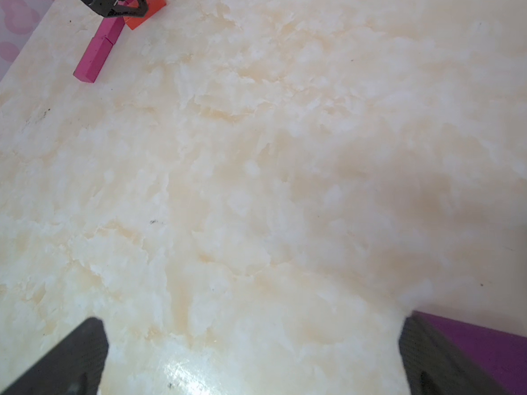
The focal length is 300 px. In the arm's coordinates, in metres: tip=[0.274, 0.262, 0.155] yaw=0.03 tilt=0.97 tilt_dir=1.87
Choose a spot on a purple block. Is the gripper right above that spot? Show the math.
Purple block: at (491, 351)
Where the gripper would land: (322, 328)
Gap right in the picture: about 0.095 m
Gap up in the picture: about -0.009 m
Picture right, in the arm's axes = (cos(yaw), sin(yaw)) = (cos(0.03), sin(0.03)) = (1.000, 0.030)
Picture up, in the arm's axes = (-sin(yaw), cos(yaw)) = (-0.030, 1.000)
Move = gap right * picture right + gap up * picture up = 0.095 * (1.000, 0.030) + (-0.009) * (-0.030, 1.000) = (0.095, -0.006) m
Target = tip + move = (0.274, 0.262) + (0.095, -0.006) = (0.369, 0.256) m
Length of the move = sqrt(0.095^2 + (-0.006)^2) = 0.095 m
Lined up (within 0.02 m)? 0.095 >= 0.02, so no
